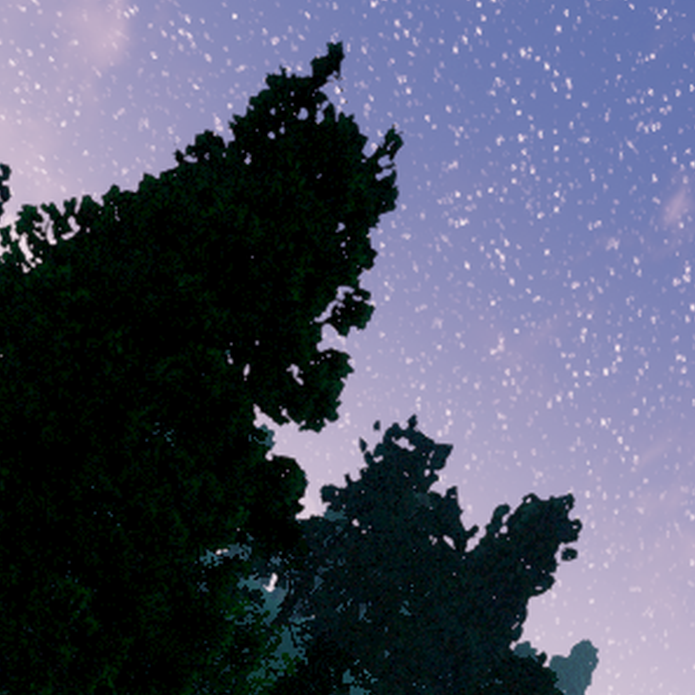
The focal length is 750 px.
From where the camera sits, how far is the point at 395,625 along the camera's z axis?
251ft

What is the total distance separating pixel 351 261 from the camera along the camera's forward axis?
60.0ft

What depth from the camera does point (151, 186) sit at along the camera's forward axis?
16834 millimetres

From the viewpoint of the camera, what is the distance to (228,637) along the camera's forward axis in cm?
1449

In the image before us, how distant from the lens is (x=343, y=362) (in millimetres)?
18944

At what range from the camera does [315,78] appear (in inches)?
782
